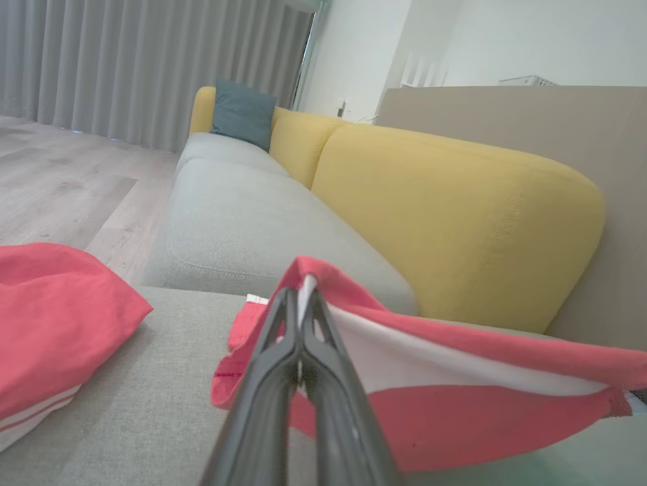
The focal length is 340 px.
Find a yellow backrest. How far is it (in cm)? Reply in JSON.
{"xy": [452, 225], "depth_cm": 75.7}
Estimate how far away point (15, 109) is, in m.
2.983
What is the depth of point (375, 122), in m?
1.862
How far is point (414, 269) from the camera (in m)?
0.844
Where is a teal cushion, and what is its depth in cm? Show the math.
Position in the image: (242, 112)
Endpoints: (215, 104), (271, 123)
Size in the image = sqrt((271 - 215)^2 + (123 - 104)^2) = 59 px
Physical size ≈ 44.1 cm
Depth = focal length * physical size / size in the image = 340 * 44.1 / 59 = 254.1 cm
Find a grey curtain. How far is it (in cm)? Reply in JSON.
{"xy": [114, 64], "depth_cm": 304.1}
